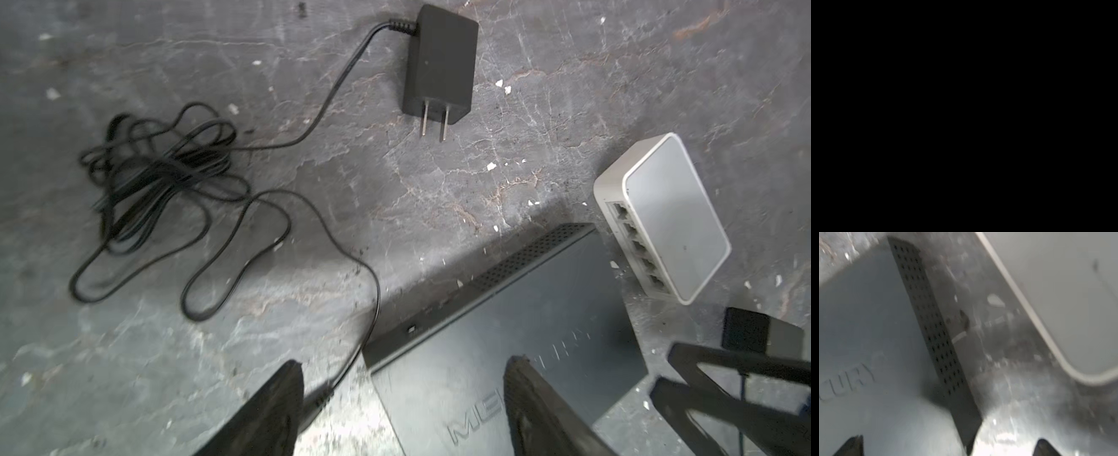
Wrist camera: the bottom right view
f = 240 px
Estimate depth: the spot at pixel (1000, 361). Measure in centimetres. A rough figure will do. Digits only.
12

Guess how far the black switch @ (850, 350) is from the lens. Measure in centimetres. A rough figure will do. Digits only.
13

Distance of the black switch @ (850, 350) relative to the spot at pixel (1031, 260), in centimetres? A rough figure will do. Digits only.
10

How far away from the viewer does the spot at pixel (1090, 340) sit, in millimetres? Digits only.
87

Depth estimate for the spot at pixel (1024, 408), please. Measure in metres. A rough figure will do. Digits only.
0.12

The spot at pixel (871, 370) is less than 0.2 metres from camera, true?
yes

